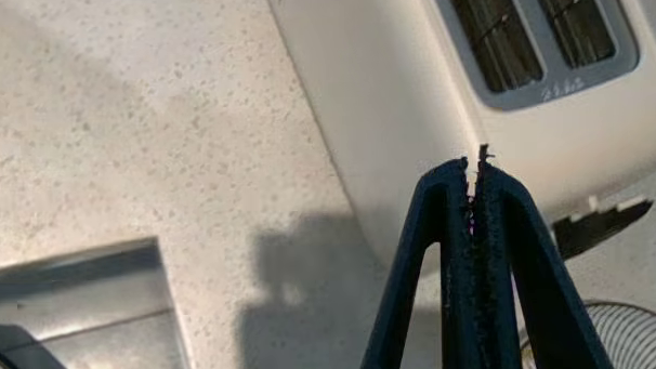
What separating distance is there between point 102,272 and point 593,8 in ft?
0.954

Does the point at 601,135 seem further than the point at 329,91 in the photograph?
No

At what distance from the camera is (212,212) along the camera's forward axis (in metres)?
0.410

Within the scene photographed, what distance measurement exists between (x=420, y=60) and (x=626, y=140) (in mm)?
97

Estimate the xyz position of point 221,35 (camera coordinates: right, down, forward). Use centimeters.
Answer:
(-6.3, -9.0, 43.8)

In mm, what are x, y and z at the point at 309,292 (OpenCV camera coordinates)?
(-10, 64, 412)

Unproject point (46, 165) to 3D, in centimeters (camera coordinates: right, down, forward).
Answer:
(-15.0, -1.0, 39.5)

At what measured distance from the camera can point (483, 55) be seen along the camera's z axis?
11.51 inches

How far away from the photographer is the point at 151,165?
1.341 feet

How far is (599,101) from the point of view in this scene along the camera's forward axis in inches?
11.66

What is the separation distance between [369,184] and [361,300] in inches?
3.15

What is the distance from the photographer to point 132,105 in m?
0.414

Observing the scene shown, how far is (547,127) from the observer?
0.939 feet

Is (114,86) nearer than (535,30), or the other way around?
(535,30)

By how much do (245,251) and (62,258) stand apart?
0.096 m

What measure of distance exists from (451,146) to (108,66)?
8.83 inches

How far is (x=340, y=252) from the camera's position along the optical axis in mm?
423

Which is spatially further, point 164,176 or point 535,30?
point 164,176

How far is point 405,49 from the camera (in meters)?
0.296

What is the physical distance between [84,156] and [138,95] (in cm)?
4.6

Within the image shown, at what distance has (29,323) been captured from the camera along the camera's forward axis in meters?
1.146
